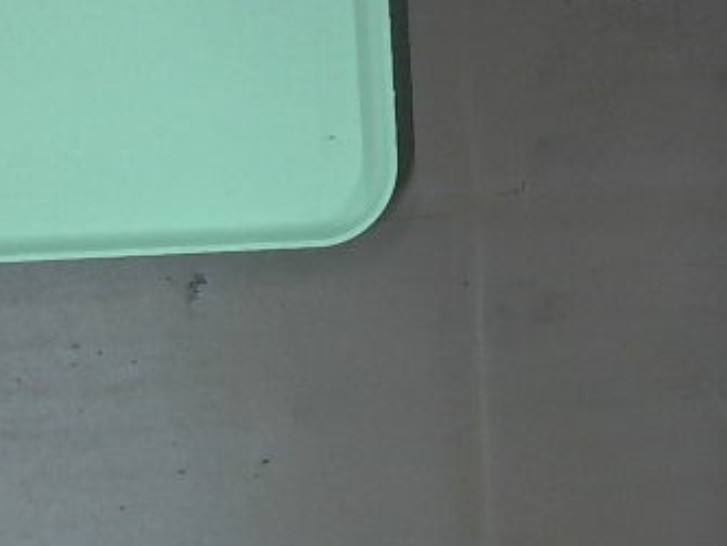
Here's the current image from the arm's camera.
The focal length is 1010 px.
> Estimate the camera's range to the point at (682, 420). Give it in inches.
17.2 in or so.
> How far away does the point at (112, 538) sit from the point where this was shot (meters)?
Roughly 0.453 m.
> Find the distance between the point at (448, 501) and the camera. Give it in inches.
It's 17.5 in away.
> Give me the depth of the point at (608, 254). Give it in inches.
It's roughly 16.9 in from the lens.
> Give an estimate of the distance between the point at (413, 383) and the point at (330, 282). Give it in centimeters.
It's about 5.7 cm.
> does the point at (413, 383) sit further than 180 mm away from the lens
yes
